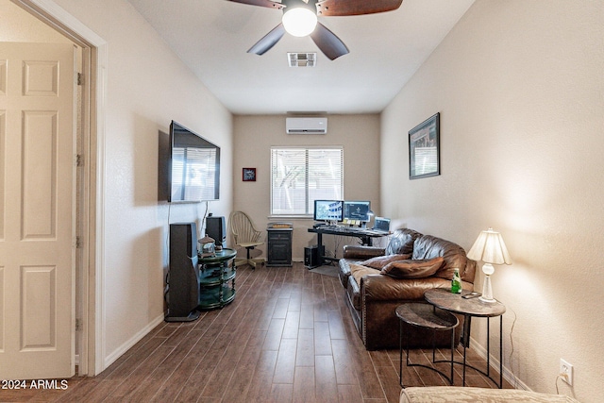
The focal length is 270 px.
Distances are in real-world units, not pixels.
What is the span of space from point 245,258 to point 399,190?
3.20 metres

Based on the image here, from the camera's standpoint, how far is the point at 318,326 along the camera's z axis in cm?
274

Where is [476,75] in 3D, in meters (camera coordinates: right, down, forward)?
(1.46, -1.05, 2.27)

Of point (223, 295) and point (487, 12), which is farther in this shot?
point (223, 295)

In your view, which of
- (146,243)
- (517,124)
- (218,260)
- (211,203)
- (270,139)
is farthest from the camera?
(270,139)

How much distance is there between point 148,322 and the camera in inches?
103

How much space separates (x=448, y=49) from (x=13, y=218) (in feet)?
12.9

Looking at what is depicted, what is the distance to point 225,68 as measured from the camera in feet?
11.5

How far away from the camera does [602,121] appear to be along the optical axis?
4.19 feet

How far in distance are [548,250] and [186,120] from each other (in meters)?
3.69

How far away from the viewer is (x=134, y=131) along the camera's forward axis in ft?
7.93

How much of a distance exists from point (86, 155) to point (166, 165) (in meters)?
0.96

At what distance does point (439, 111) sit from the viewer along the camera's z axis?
2932 millimetres

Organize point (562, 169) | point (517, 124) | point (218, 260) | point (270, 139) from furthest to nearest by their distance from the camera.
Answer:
point (270, 139), point (218, 260), point (517, 124), point (562, 169)

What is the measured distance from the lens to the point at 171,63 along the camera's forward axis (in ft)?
9.97

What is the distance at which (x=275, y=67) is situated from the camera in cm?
343

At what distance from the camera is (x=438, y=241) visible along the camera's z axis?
105 inches

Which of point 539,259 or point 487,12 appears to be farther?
point 487,12

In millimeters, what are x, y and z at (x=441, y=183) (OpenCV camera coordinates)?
(1494, -192, 2904)

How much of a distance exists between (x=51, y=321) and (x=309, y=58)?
340 cm

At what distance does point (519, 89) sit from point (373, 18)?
4.59 ft

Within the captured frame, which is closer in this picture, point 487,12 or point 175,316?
point 487,12

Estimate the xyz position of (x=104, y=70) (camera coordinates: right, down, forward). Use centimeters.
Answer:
(-149, -99, 203)
